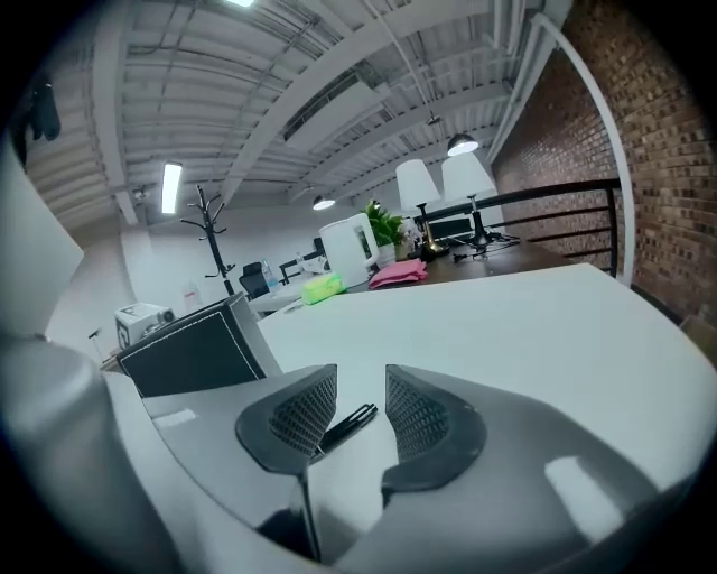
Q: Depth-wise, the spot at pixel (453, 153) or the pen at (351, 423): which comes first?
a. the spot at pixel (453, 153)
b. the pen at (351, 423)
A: b. the pen at (351, 423)
